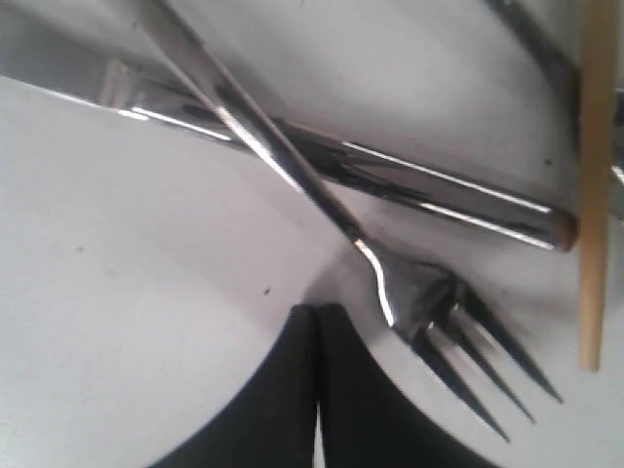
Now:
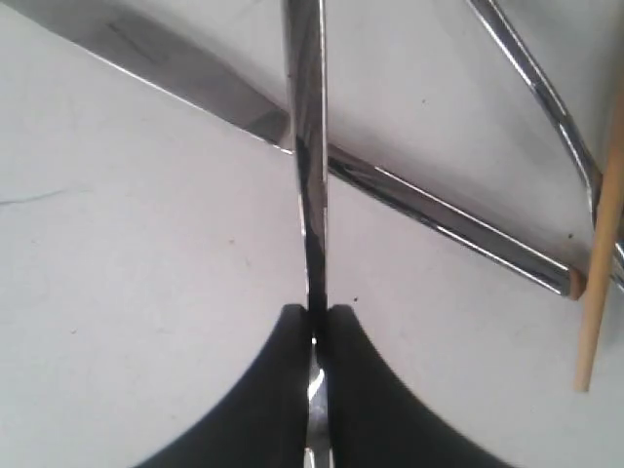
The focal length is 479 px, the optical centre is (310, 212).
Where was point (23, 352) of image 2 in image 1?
out of view
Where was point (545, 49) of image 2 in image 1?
out of view
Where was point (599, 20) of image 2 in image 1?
out of view
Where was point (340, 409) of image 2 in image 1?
on the gripper
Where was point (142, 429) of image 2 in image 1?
out of view
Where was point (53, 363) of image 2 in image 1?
out of view
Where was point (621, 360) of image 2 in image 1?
out of view
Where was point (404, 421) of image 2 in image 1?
on the gripper
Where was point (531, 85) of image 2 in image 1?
out of view
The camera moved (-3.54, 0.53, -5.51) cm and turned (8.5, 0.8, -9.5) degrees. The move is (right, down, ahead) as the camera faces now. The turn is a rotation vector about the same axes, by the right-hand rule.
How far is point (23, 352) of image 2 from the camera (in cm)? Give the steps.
Same point in image 1: out of view, so can't triangulate
Depth ≈ 16.5 cm
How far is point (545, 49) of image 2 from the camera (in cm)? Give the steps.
Same point in image 1: out of view, so can't triangulate
Depth ≈ 15.4 cm
